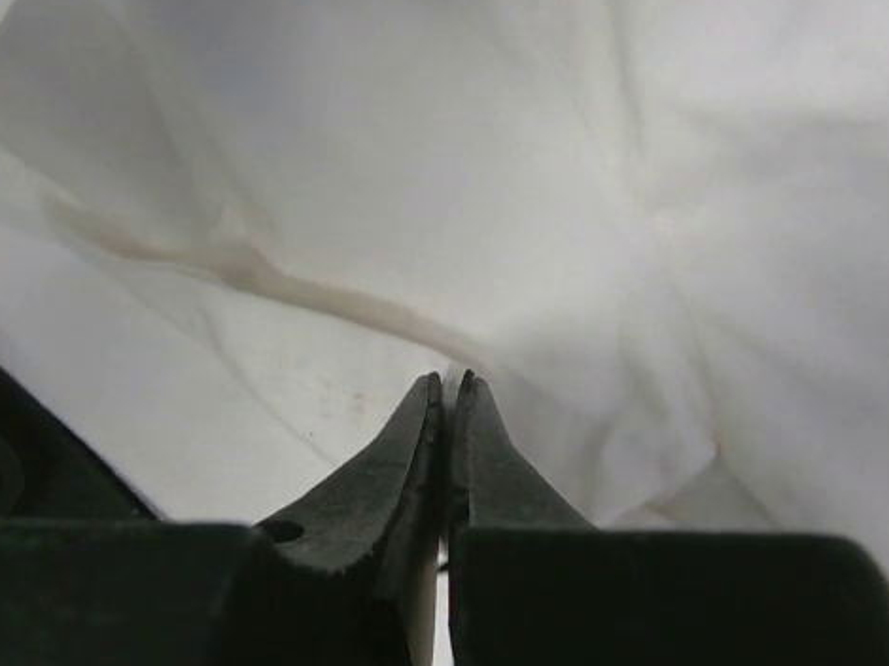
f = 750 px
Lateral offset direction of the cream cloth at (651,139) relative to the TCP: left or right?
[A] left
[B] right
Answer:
[B] right
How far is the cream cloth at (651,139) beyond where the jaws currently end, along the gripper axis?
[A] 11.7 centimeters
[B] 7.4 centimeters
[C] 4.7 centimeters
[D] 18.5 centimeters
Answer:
[C] 4.7 centimeters
